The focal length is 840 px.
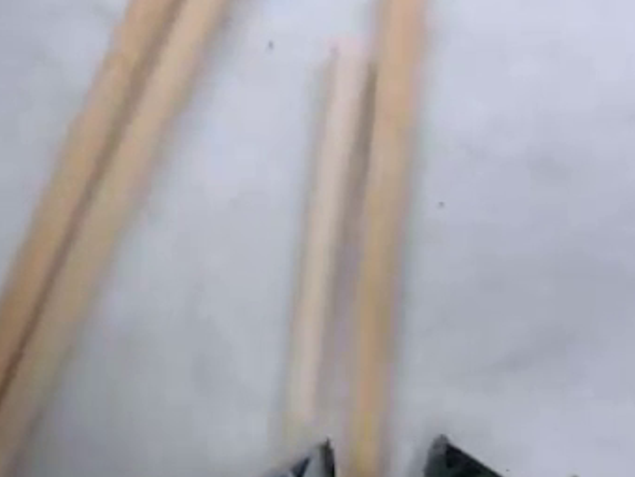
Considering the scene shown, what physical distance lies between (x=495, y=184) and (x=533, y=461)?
44 mm

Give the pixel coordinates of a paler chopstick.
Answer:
(324, 247)

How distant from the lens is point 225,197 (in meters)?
0.132

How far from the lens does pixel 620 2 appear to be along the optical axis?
0.117m

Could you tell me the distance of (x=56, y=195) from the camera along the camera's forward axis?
135mm

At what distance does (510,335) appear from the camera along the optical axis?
0.126 metres

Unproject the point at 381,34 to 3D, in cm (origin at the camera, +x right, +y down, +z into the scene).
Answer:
(0.9, -2.9, 12.3)

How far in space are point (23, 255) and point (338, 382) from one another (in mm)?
54

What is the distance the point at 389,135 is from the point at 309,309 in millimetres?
29

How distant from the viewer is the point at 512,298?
126mm

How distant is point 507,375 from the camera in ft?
0.418

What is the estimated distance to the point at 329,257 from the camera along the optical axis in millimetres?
130

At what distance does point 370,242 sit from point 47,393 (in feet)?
0.197

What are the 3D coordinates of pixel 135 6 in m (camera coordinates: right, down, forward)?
(-0.026, -0.033, 0.128)

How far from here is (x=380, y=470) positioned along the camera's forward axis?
0.134 m
